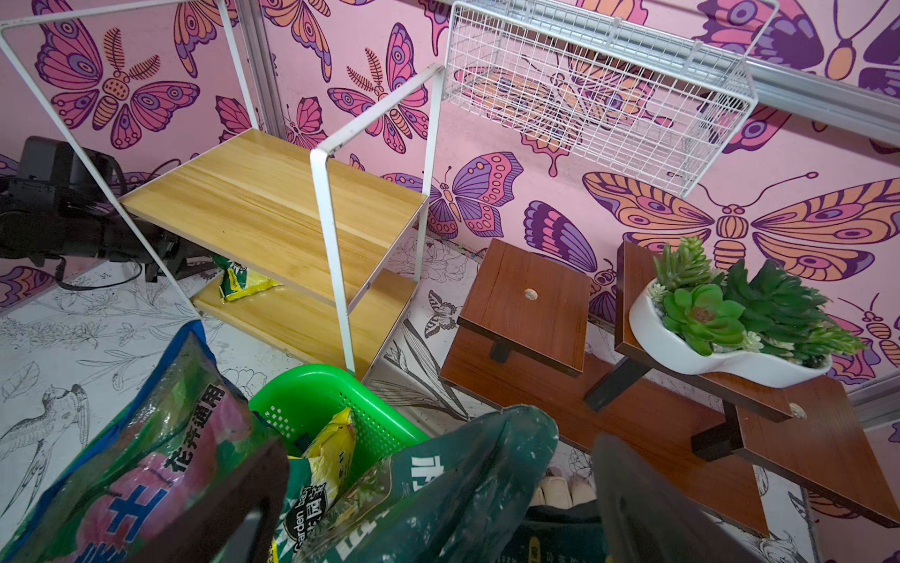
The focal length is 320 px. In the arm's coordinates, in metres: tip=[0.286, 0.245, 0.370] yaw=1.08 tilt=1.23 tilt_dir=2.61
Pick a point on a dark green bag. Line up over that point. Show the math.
Dark green bag: at (438, 505)
Going straight down, the gripper lands at: (421, 508)
Offset right in the image ≈ 0.008 m
Offset up in the image ≈ 0.001 m
Image right, in the arm's axes = (cos(yaw), sin(yaw)) = (cos(1.08), sin(1.08)) = (0.471, 0.882)
Image up, in the arm's axes = (-sin(yaw), cos(yaw)) = (-0.882, 0.471)
Move = offset right × image right + offset up × image up = 0.008 × (0.471, 0.882) + 0.001 × (-0.882, 0.471) = (0.003, 0.008) m
New position = tip + move = (0.286, 0.245) + (0.003, 0.008) = (0.289, 0.253) m
Distance to move = √(0.003² + 0.008²) = 0.009 m
Lined up already (within 0.02 m)? 0.009 < 0.02, so yes
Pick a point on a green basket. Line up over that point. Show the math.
Green basket: at (298, 401)
Going straight down, the gripper lands at: (421, 508)
Offset right in the image ≈ -0.136 m
Offset up in the image ≈ 0.131 m
Image right, in the arm's axes = (cos(yaw), sin(yaw)) = (cos(1.08), sin(1.08)) = (0.471, 0.882)
Image up, in the arm's axes = (-sin(yaw), cos(yaw)) = (-0.882, 0.471)
Move = offset right × image right + offset up × image up = -0.136 × (0.471, 0.882) + 0.131 × (-0.882, 0.471) = (-0.180, -0.058) m
New position = tip + move = (0.286, 0.245) + (-0.180, -0.058) = (0.106, 0.187) m
Distance to move = √((-0.180)² + (-0.058)²) = 0.189 m
Lined up already (within 0.02 m)? 0.189 ≥ 0.02, so no
